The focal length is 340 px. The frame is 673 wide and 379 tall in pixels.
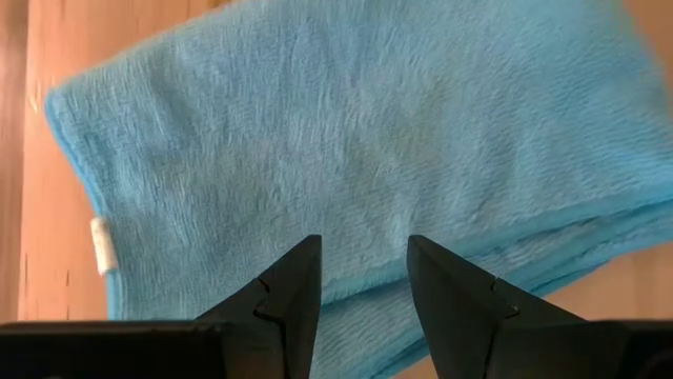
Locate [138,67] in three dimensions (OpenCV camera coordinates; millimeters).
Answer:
(-88, -54, 148)

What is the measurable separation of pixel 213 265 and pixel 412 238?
0.088 m

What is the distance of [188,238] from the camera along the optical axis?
0.473ft

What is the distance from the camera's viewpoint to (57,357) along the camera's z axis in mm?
35

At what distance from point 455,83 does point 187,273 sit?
14.0 cm

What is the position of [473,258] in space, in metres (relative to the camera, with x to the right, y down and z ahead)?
(0.055, 0.027, 0.138)

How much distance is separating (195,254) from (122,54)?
96mm

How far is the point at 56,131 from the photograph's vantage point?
0.145 meters

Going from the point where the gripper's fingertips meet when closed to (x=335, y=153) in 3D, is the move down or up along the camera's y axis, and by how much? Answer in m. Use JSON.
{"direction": "up", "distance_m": 0.036}

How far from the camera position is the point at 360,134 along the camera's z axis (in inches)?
5.71

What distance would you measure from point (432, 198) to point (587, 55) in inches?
3.43

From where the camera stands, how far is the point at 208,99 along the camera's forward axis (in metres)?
0.149

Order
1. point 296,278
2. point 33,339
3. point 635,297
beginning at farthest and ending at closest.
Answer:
point 635,297 > point 296,278 > point 33,339

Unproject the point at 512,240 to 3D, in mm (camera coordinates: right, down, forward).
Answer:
(70, 20, 137)

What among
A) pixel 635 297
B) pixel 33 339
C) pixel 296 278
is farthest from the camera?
pixel 635 297

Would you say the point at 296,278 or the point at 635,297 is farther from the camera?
the point at 635,297

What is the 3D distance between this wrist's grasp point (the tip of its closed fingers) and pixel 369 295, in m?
0.040

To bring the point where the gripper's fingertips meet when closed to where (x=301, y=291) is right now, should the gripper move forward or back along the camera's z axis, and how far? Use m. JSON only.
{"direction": "back", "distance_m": 0.039}

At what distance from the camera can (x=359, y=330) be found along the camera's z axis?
0.140 meters

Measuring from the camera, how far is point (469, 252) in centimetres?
13.8

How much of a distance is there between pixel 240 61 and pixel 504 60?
11.3 centimetres

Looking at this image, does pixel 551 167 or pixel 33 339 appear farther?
pixel 551 167

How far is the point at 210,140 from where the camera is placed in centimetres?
14.8

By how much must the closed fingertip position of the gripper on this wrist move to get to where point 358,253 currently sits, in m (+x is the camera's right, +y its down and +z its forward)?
(-0.002, 0.006, 0.031)

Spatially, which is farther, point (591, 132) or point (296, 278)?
point (591, 132)

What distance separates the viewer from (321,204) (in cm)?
14.4

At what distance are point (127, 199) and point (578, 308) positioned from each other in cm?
19.4
